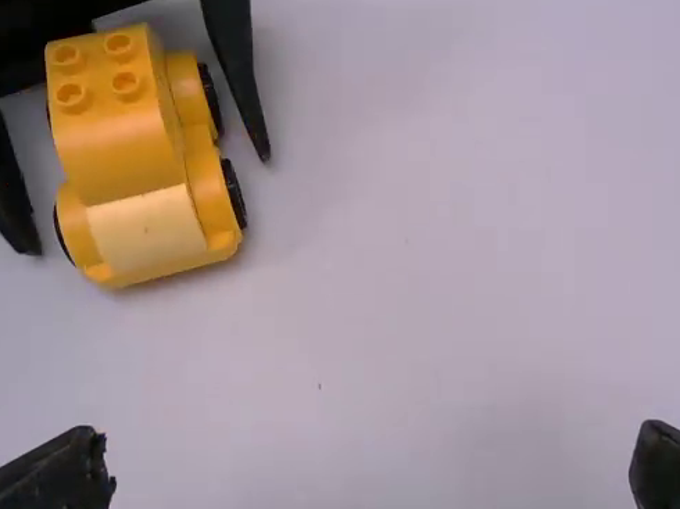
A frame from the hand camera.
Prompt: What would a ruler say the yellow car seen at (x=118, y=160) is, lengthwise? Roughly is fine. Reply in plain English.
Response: Looks like 3 inches.

